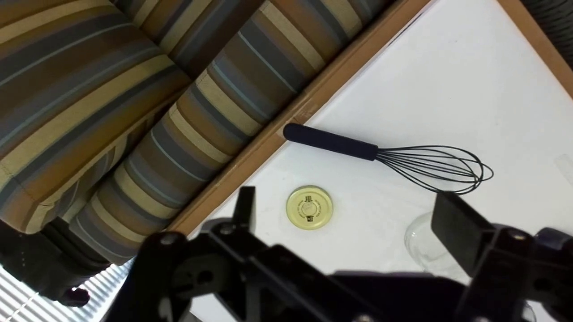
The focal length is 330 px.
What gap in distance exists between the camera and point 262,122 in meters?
0.492

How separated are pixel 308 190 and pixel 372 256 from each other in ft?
0.487

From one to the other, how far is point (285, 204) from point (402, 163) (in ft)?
0.558

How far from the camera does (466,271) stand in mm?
133

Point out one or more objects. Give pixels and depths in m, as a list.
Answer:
- jar (421, 244): 0.468 m

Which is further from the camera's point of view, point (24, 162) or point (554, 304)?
point (24, 162)

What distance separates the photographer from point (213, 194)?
1.663 feet

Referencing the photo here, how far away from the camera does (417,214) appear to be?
0.471 meters

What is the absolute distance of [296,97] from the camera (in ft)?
1.627

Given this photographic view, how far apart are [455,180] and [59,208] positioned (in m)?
0.546

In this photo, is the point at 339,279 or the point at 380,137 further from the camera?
the point at 380,137

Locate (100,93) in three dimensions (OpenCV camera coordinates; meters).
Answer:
(-0.269, -0.101, 0.475)

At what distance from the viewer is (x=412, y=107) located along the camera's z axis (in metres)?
0.425

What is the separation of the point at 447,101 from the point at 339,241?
244 millimetres

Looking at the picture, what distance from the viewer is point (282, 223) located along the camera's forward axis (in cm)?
48.4

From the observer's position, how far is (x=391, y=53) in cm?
40.7

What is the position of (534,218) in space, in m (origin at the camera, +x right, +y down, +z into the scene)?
(0.350, 0.079, 0.466)

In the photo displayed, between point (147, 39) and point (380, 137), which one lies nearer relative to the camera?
point (380, 137)
